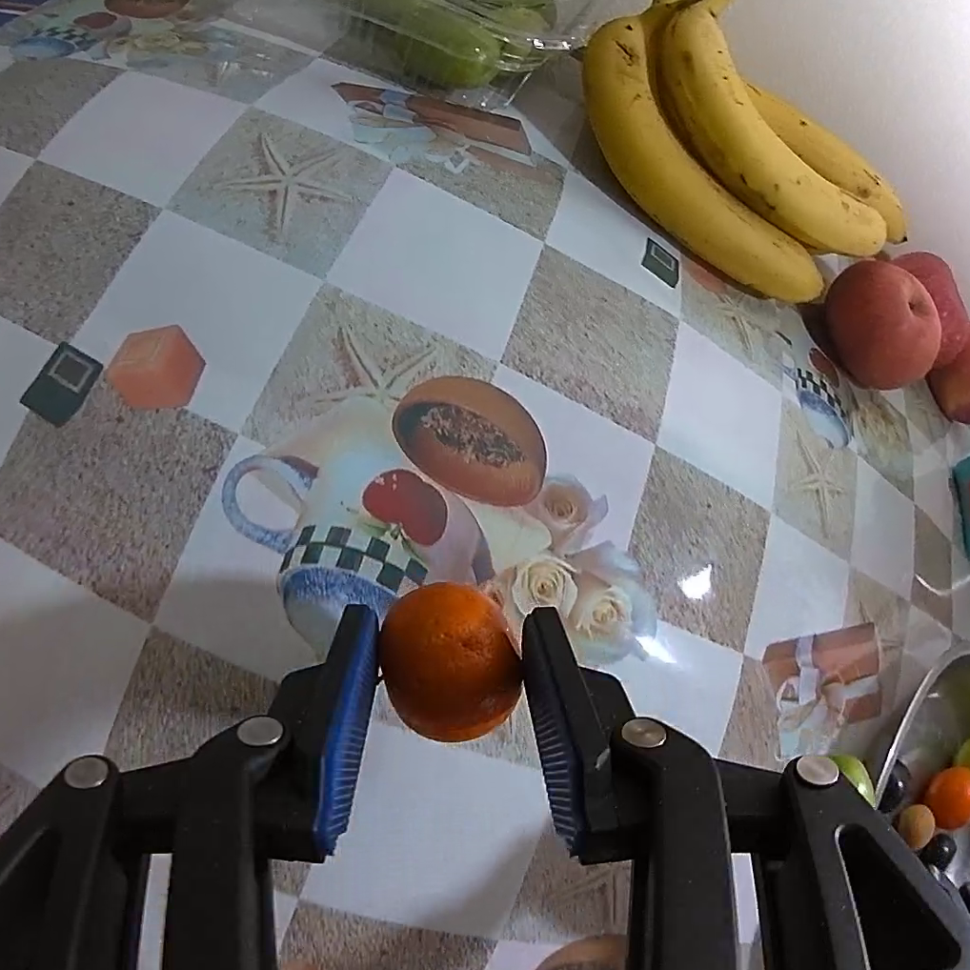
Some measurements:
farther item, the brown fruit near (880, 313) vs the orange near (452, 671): The brown fruit.
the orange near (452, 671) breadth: 2.6 cm.
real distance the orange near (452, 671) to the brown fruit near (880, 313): 28.3 cm.
